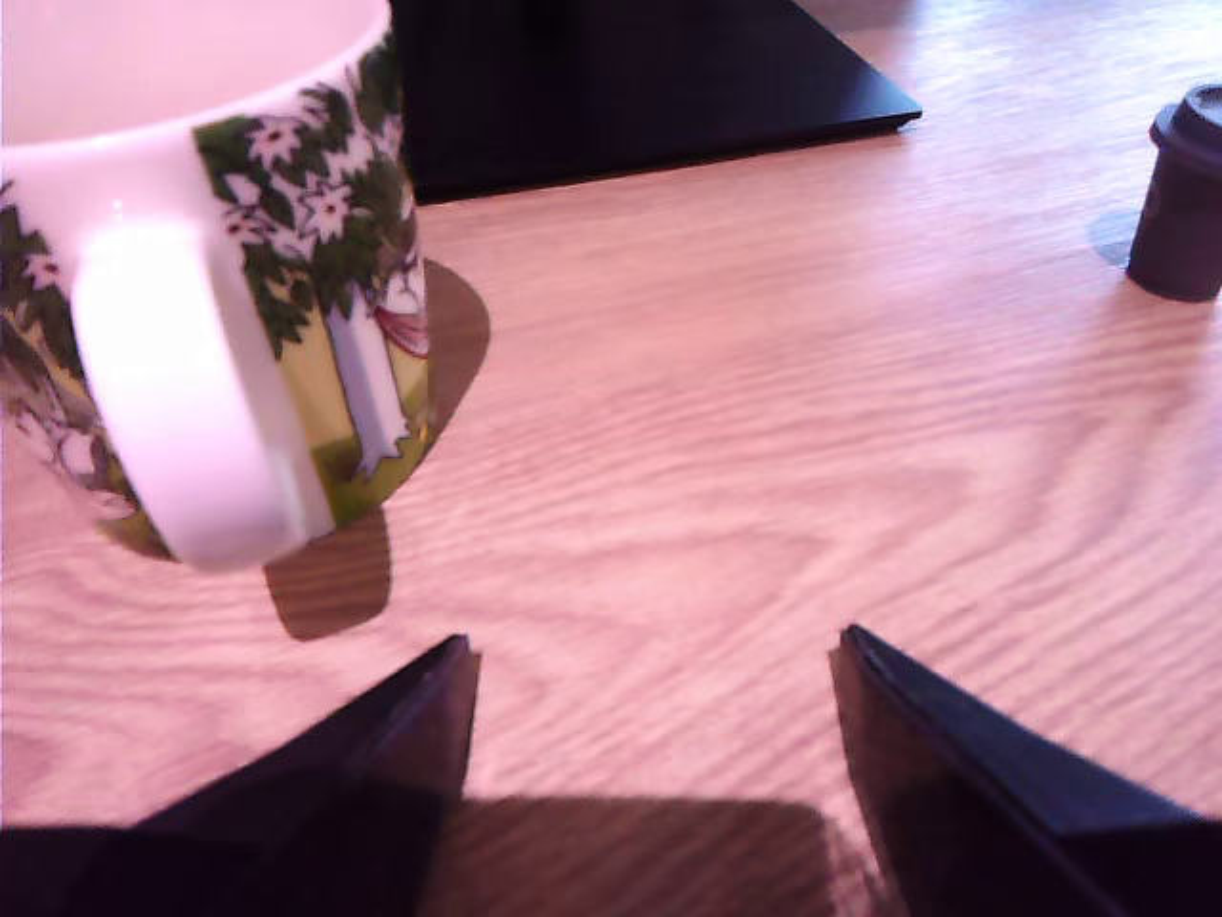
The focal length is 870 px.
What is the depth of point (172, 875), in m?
0.064
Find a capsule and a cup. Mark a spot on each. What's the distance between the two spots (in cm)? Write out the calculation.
Capsule: pixel (1184, 197), depth ≈ 19.6 cm
Cup: pixel (212, 289), depth ≈ 10.4 cm
Difference in the image plane ≈ 18.1 cm
Depth difference = 19.6 − 10.4 = 9.2 cm
Total distance = √(difference in the image plane² + depth difference²) = √(18.1² + 9.2²) = 20.3 cm
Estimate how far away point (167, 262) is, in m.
0.104
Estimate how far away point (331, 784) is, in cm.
8.9
